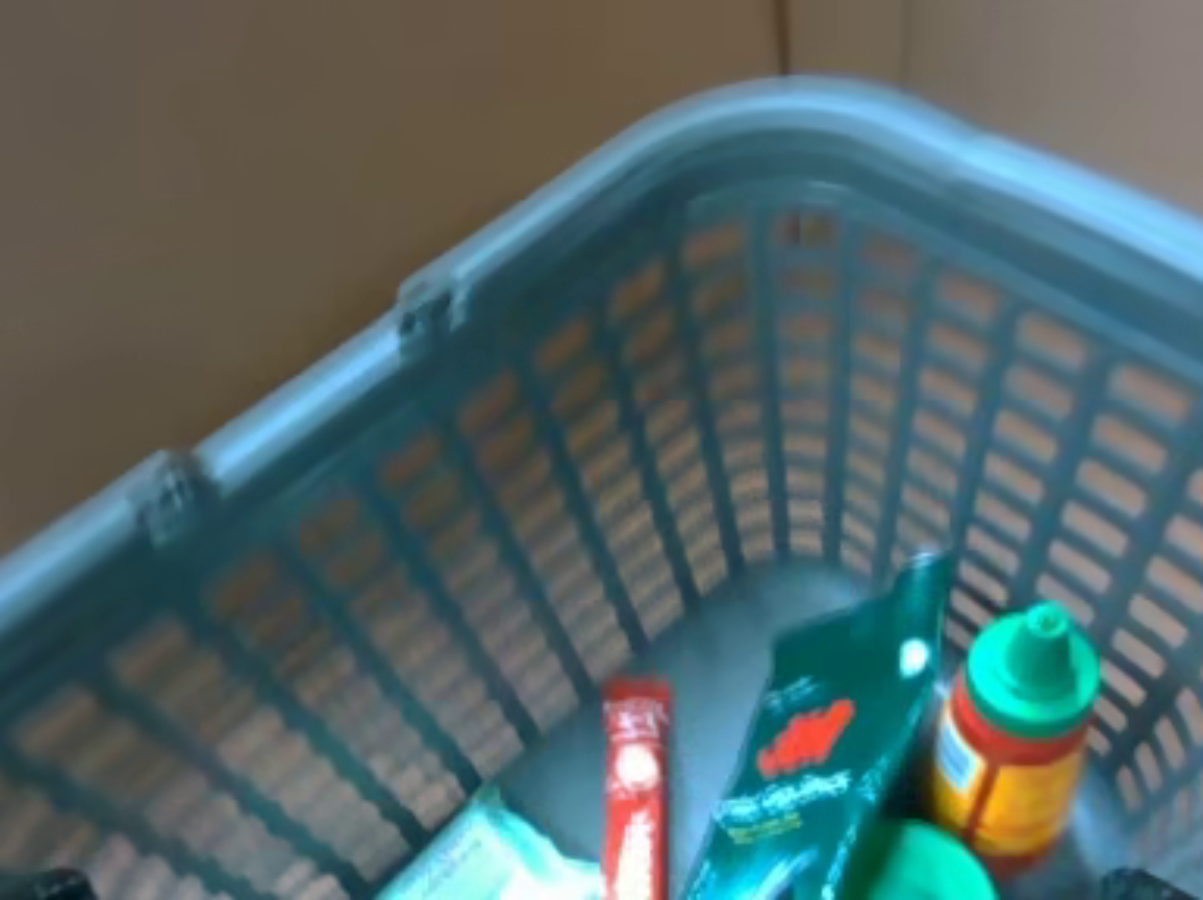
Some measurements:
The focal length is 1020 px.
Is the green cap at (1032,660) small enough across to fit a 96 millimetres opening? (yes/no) yes
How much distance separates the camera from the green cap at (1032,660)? 326 millimetres
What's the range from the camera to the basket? 415 millimetres
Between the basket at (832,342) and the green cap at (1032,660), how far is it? 158 millimetres
